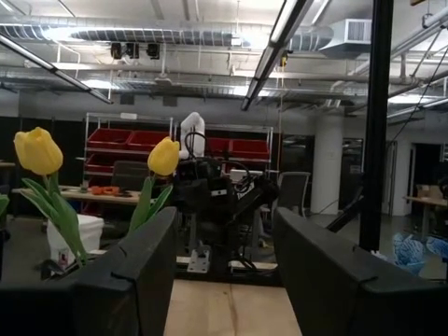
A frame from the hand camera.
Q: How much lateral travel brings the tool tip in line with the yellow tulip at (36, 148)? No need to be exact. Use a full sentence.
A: Measured sideways from the fingers, the position of the yellow tulip at (36, 148) is 210 millimeters left.
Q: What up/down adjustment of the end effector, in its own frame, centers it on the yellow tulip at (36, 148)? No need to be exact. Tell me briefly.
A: The gripper should go 44 millimeters down.
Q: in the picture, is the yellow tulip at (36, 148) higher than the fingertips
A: Yes.
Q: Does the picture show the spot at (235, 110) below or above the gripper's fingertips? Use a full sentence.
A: The spot at (235, 110) appears above the gripper's fingertips in the picture.
